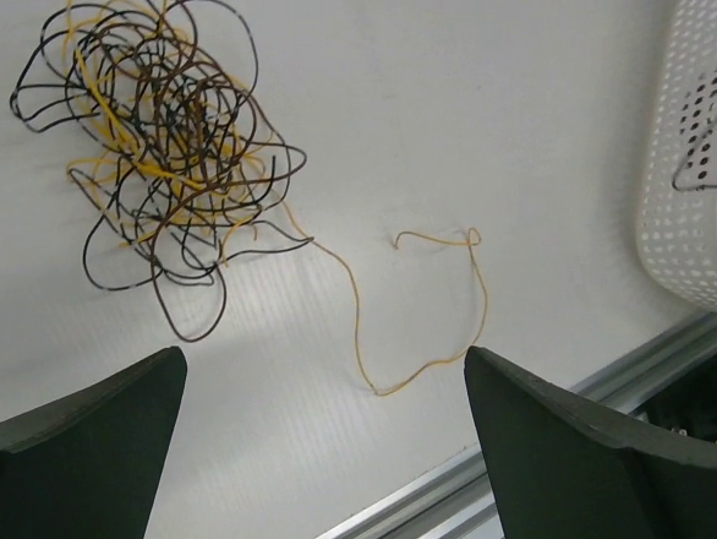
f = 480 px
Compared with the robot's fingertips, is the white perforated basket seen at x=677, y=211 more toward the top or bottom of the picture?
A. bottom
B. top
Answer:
B
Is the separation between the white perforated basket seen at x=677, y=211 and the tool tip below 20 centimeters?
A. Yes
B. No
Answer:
B
